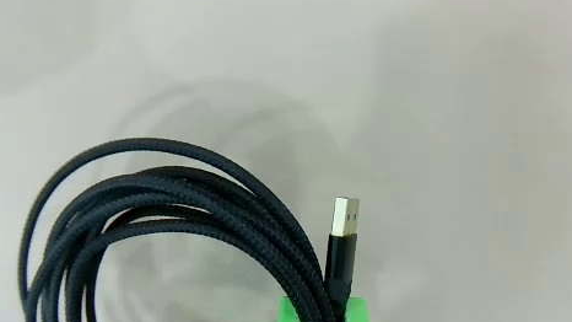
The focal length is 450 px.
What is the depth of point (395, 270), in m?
0.189
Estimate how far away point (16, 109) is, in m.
0.182
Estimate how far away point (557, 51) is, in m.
0.168
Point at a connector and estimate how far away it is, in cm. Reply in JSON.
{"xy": [345, 207], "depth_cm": 13.5}
